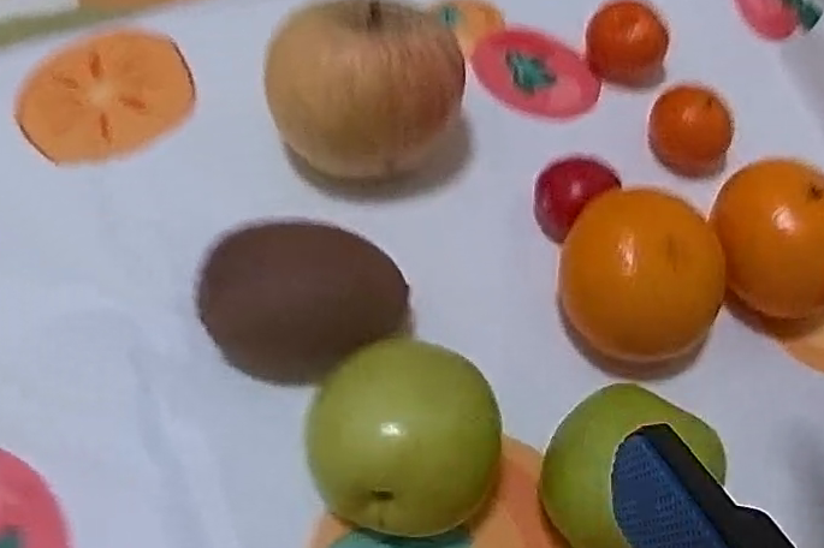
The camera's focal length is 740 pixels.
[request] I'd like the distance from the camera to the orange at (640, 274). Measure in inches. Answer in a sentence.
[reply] Relative to the camera, the orange at (640, 274) sits at a depth of 8.1 inches.
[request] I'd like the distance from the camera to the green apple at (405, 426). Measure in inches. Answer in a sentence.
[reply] Relative to the camera, the green apple at (405, 426) sits at a depth of 7.0 inches.
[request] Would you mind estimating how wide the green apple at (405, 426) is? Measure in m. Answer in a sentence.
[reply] From the image, the width of the green apple at (405, 426) is estimated at 0.052 metres.
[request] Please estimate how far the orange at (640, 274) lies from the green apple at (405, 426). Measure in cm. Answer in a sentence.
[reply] The actual distance between the orange at (640, 274) and the green apple at (405, 426) is close to 8.8 centimetres.
